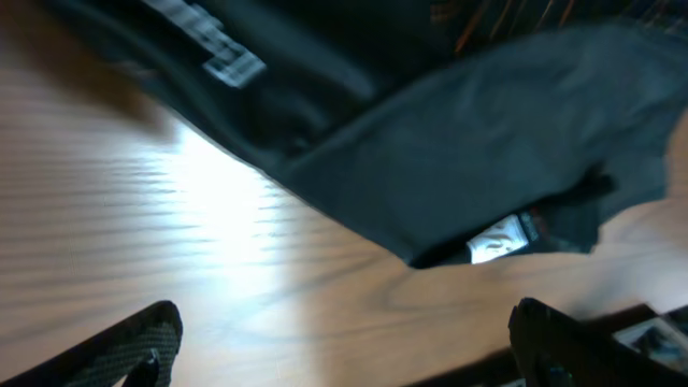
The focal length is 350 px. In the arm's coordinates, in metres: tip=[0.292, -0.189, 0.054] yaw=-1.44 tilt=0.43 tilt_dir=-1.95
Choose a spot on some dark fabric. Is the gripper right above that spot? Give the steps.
Dark fabric: at (426, 143)
Where the gripper would land: (287, 188)
Error right in the picture ≈ 0.064 m
Error up in the picture ≈ 0.008 m
Picture right, in the arm's axes = (cos(yaw), sin(yaw)) = (cos(-1.44), sin(-1.44)) = (0.130, -0.991)
Picture up, in the arm's axes = (-sin(yaw), cos(yaw)) = (0.991, 0.130)
Move = error right × picture right + error up × picture up = 0.064 × (0.130, -0.991) + 0.008 × (0.991, 0.130) = (0.016, -0.062) m
Goal = tip + move = (0.292, -0.189) + (0.016, -0.062) = (0.308, -0.251) m
Distance to move = √(0.016² + (-0.062)²) = 0.064 m
Lined up (within 0.02 m)? 0.064 ≥ 0.02, so no
